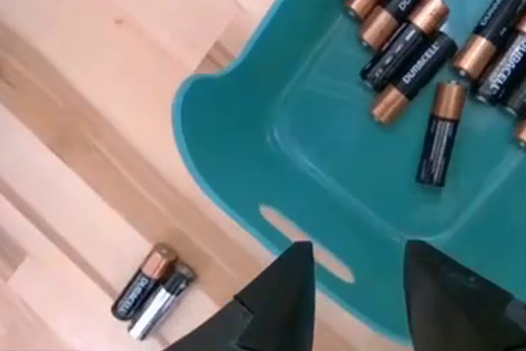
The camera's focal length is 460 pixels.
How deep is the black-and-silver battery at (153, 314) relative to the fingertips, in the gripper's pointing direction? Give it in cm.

11.6 centimetres

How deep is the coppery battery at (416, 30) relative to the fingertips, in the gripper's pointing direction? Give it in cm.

12.7 centimetres

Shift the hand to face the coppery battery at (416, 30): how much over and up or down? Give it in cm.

3.8 centimetres right; 4.9 centimetres up

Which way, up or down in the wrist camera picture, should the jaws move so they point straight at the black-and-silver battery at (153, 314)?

down

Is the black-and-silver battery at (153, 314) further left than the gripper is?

yep

